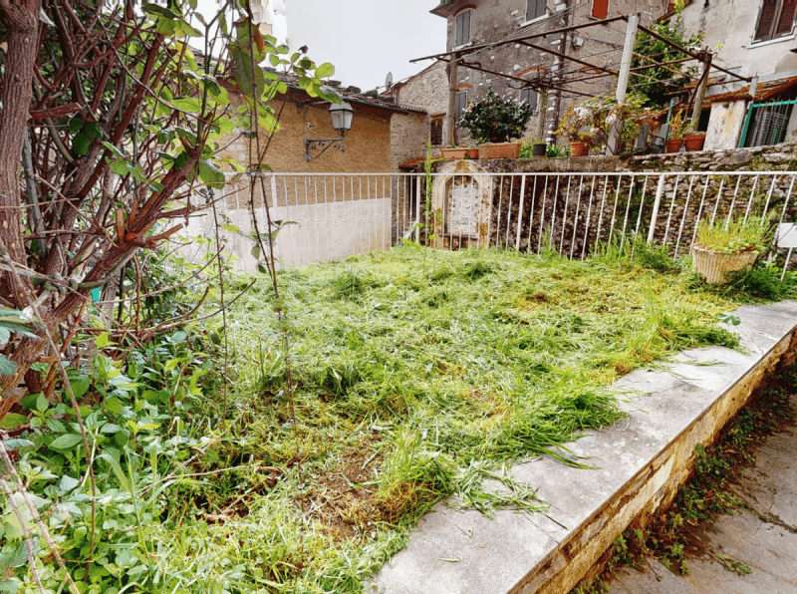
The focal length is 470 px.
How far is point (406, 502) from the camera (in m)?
1.82
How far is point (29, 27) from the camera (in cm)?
148.7
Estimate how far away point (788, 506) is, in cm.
231.0
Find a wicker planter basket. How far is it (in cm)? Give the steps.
Pixel: (719, 263)
Opposite edges: (692, 264), (754, 260)
Span in the image = sqrt((754 - 692)^2 + (264 - 260)^2) = 62 px
Real span ≈ 45.1 cm
Depth = focal length * real span / span in the image = 470 * 45.1 / 62 = 341.9 cm
